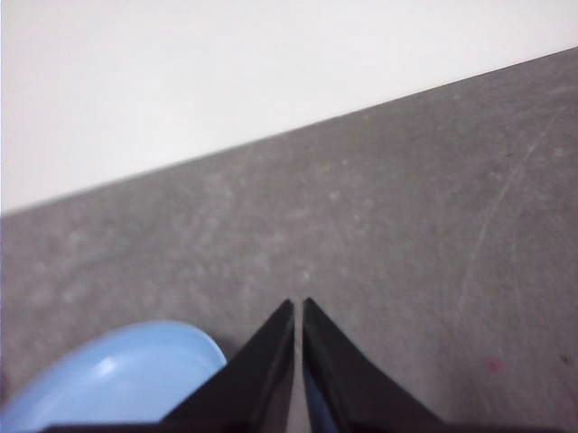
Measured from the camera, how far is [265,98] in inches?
27.37

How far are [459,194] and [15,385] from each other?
44.8 cm

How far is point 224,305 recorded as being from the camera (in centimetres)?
36.9

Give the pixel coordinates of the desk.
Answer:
(407, 216)

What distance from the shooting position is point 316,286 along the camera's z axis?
0.35 metres

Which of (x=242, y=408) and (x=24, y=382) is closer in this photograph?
(x=242, y=408)

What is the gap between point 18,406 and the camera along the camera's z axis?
0.30 m

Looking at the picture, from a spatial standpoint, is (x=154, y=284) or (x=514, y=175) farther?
(x=154, y=284)

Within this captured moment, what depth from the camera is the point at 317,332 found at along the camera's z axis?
0.10 meters

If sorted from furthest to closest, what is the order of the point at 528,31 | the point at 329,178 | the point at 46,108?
1. the point at 46,108
2. the point at 528,31
3. the point at 329,178

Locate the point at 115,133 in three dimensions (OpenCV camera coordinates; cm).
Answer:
(-32.6, -14.8, 73.6)

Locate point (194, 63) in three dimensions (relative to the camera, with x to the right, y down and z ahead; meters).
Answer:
(-0.166, -0.248, 0.666)

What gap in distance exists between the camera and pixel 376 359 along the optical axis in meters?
0.27

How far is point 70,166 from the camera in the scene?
2.540 ft

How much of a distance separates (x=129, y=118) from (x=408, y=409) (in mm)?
750

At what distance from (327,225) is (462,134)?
0.726ft

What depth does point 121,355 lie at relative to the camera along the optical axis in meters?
0.34

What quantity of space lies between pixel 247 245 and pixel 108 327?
156mm
